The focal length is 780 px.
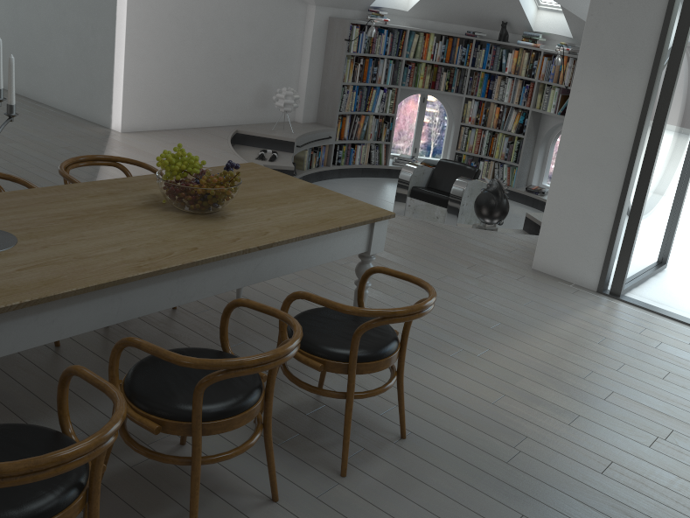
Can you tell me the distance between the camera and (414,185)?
880 cm

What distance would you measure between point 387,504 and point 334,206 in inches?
56.9

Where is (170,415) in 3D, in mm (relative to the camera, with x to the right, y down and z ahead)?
(-552, 493, 2506)

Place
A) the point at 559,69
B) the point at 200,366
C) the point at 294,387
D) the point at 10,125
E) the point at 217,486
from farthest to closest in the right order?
the point at 559,69
the point at 10,125
the point at 294,387
the point at 217,486
the point at 200,366

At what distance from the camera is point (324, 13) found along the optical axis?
966 centimetres

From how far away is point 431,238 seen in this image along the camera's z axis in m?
6.13

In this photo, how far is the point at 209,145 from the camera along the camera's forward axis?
810 centimetres

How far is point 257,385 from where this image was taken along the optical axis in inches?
107

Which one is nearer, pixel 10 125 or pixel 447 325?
pixel 447 325

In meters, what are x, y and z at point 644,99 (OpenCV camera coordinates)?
(1.98, -1.06, 5.00)

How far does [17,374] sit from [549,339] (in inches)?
113

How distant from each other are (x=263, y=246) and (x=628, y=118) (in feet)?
10.2

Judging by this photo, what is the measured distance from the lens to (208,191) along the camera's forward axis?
320 cm

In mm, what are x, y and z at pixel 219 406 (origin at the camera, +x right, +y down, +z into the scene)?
(-405, 475, 2550)

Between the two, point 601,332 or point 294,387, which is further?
point 601,332

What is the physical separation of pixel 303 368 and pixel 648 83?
2.97 meters

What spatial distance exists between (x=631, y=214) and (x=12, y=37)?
24.1 ft

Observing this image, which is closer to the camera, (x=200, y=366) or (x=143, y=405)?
(x=200, y=366)

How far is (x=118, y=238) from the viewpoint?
9.75ft

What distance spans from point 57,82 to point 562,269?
19.8 ft

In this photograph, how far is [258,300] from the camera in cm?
457

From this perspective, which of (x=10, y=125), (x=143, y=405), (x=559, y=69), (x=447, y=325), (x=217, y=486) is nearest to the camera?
(x=143, y=405)

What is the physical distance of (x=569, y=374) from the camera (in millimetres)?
4176
